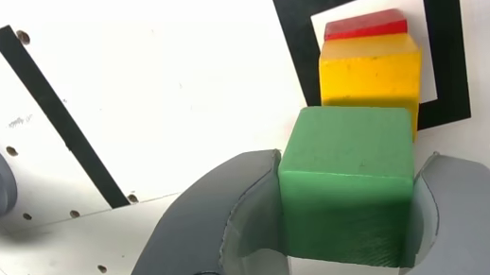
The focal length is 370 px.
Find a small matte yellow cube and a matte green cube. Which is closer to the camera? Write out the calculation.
Small matte yellow cube: at (364, 70), depth ~ 14.8 cm
Matte green cube: at (347, 162), depth ~ 10.5 cm
Comparison: 10.5 < 14.8
Closer: matte green cube
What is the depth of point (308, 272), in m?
0.325
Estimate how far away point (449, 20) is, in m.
0.205
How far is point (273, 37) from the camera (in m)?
0.223
